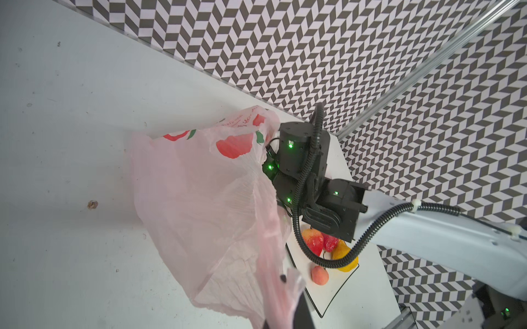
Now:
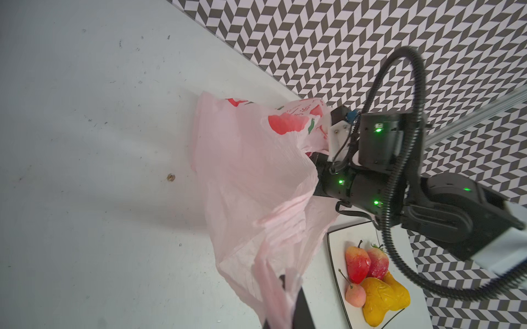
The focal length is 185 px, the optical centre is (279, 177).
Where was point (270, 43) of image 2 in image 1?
[211, 47]
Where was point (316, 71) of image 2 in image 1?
[263, 69]
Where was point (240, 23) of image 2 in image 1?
[176, 31]
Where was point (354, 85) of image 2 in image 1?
[300, 77]
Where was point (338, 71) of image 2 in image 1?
[283, 66]
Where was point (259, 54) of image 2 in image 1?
[203, 59]
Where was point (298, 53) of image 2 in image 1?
[242, 53]
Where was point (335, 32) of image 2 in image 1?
[273, 31]
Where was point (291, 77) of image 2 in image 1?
[239, 77]
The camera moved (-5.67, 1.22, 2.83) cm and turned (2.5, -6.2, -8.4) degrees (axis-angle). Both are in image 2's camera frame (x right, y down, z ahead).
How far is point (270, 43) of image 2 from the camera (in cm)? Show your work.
Match in image 1: (211, 47)
Lens distortion: small, but non-square pixels can throw off triangulation
Depth ≈ 48.6 cm
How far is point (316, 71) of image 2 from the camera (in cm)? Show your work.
Match in image 1: (263, 69)
Lens distortion: small, but non-square pixels can throw off triangulation
Depth ≈ 55.5 cm
